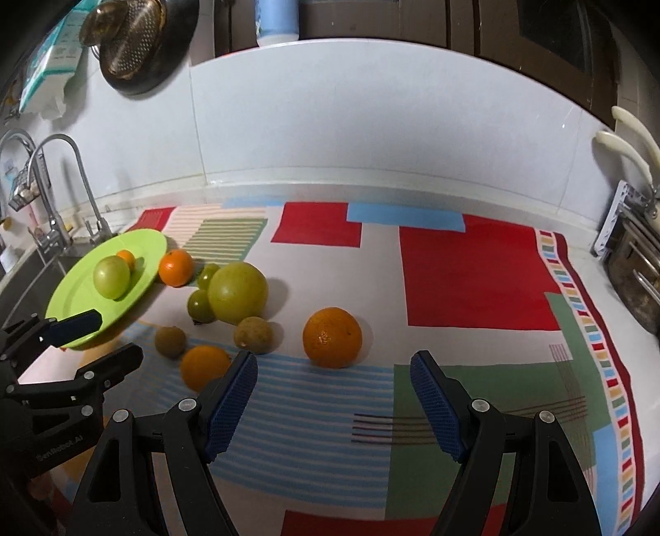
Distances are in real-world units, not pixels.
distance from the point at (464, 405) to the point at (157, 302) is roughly 274 millimeters
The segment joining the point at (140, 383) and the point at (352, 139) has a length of 358 millimeters.
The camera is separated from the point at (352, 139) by 296 millimeters.
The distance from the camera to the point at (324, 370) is 172 millimeters.
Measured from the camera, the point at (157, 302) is 220 millimeters away.
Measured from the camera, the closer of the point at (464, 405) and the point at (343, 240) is the point at (464, 405).
